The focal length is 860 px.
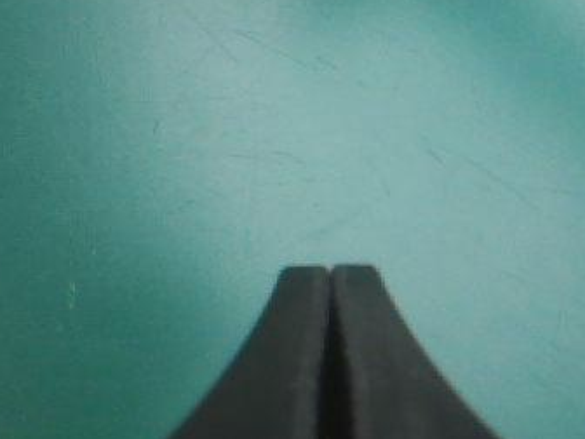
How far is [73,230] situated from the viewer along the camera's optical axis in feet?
1.08

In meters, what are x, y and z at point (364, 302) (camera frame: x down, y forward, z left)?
(0.010, 0.105, -0.009)

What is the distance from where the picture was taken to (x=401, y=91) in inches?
13.76

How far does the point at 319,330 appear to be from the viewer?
0.324 ft

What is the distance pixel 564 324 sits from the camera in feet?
1.16

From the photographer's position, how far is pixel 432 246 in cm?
34.7

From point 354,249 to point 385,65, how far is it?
0.08 metres

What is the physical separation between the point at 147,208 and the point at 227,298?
4.6 centimetres

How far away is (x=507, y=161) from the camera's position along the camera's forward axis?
0.35 m

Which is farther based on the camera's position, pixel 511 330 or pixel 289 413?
pixel 511 330

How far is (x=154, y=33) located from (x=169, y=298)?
103 mm

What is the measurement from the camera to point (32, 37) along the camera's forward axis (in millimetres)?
330

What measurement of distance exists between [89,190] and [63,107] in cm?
3.4

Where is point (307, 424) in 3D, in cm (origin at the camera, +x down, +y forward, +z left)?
(1.8, 8.2, -0.1)

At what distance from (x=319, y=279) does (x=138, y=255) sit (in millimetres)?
228

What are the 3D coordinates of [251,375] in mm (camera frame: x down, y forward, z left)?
(15, 90, 4)

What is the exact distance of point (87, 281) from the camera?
328 mm

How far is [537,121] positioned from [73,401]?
21.1cm

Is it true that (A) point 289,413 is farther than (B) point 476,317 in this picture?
No

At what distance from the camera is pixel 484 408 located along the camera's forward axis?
34.5 cm

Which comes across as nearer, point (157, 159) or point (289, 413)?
point (289, 413)
